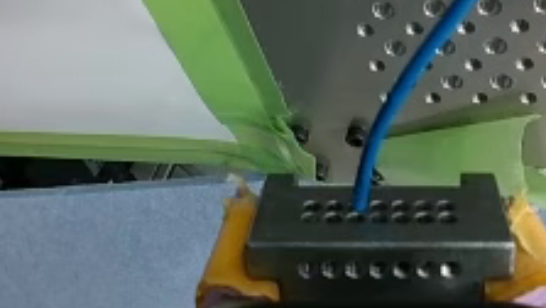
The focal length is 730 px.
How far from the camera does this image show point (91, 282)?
1.620 feet

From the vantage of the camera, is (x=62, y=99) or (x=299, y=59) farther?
(x=62, y=99)

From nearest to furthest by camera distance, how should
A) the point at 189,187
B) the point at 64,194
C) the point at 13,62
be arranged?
the point at 13,62 → the point at 189,187 → the point at 64,194

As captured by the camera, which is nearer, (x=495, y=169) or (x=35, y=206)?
(x=495, y=169)

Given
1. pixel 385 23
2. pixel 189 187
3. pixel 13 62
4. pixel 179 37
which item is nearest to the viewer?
pixel 385 23

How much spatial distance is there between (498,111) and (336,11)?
82mm

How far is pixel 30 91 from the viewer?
408 millimetres

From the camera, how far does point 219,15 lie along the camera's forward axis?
0.308 meters

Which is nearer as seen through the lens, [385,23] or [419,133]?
[385,23]

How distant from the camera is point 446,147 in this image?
1.060ft

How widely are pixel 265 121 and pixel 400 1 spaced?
111 mm

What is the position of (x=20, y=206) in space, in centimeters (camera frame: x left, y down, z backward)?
(14.7, 3.0, -45.9)

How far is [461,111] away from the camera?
309 mm

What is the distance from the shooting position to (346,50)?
0.301 meters

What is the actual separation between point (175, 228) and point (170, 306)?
0.255 feet

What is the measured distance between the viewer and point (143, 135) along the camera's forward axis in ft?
1.351

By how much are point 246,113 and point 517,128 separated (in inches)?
5.12

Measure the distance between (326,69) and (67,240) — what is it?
0.232 metres

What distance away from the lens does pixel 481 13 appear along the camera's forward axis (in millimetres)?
262

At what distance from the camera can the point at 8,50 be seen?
37.9cm

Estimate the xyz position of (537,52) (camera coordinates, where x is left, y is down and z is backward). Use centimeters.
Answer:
(-10.0, -3.9, -26.9)

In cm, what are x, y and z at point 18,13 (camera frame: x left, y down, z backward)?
(11.5, -6.5, -35.2)
